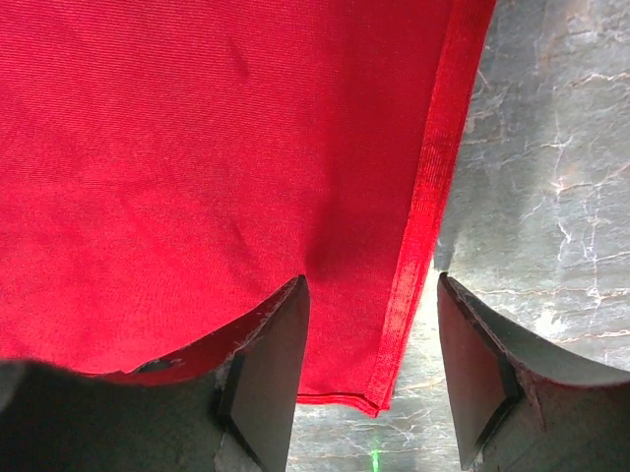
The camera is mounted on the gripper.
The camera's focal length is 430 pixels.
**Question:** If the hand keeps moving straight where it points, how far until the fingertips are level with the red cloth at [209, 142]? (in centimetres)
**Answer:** around 1.7 centimeters

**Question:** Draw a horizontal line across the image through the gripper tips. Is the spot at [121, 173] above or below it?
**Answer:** above

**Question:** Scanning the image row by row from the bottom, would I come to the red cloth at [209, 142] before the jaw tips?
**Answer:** no

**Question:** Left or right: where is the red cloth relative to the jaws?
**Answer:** left

